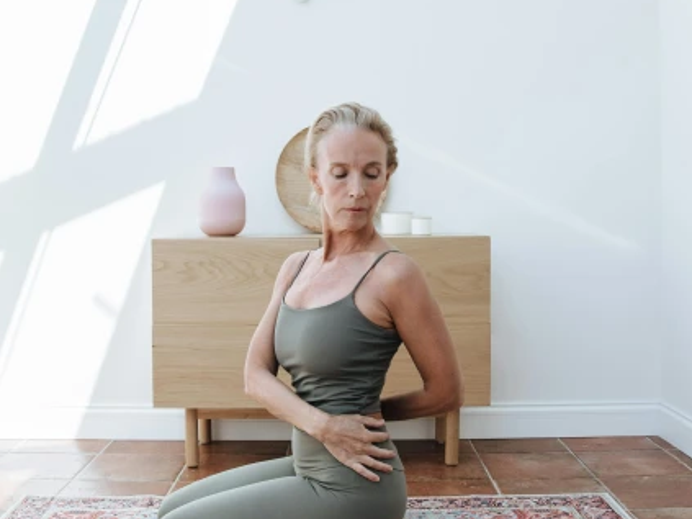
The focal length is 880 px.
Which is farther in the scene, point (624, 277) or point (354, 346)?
point (624, 277)

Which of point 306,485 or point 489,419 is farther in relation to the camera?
point 489,419

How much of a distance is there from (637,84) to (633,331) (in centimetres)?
100

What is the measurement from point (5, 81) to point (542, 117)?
220 centimetres

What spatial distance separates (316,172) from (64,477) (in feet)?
5.57

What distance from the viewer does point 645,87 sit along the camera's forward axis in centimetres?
356

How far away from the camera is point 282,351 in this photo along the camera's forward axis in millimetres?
2056

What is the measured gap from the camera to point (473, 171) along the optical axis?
3561 millimetres

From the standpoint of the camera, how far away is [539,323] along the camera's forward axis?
3.59 m

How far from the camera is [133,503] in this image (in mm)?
2763

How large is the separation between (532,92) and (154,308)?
1723mm

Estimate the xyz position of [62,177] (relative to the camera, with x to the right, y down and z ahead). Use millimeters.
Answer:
(-1170, -338, 3578)

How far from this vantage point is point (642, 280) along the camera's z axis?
141 inches

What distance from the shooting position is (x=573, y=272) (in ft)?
11.7

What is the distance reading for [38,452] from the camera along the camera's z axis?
11.1 ft

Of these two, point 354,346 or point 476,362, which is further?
point 476,362

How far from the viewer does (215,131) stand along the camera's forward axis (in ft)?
11.7

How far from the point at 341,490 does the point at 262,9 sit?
2.21 metres

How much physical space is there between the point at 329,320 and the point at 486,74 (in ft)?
6.29

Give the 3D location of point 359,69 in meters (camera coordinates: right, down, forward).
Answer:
(0.05, -0.77, 3.55)

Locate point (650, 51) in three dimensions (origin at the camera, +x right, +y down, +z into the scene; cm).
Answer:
(122, -83, 355)
